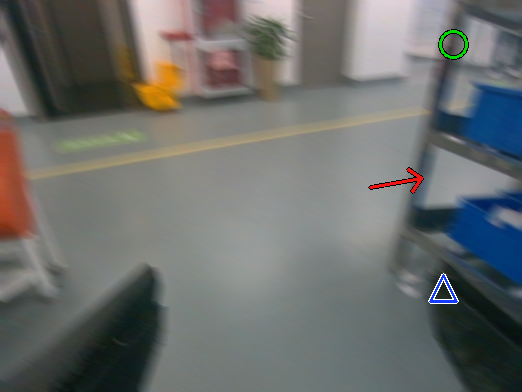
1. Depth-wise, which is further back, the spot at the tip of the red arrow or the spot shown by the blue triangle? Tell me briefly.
Farther: the spot at the tip of the red arrow
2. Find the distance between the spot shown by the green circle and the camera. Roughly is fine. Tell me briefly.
Around 102 centimeters.
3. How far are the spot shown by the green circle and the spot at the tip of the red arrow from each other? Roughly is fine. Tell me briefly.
47 centimeters
